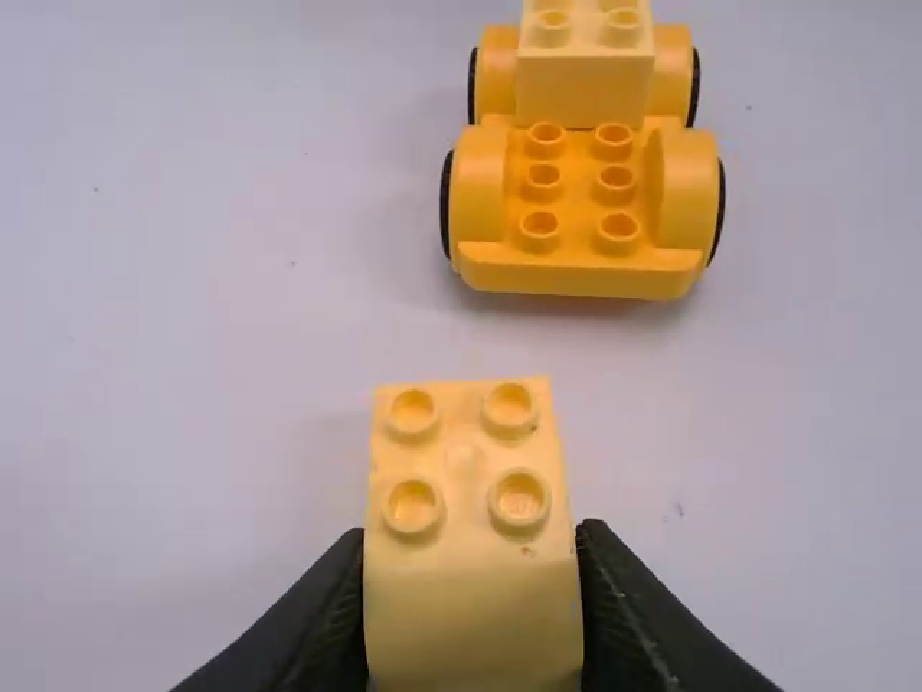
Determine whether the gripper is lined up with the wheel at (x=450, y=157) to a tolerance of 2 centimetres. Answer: No.
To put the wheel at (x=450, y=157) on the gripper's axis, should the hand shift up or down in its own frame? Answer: It's up.
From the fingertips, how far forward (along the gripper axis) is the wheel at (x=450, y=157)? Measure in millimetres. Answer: That'd be 64 millimetres.
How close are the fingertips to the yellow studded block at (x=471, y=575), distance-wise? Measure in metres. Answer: 0.015 metres away.
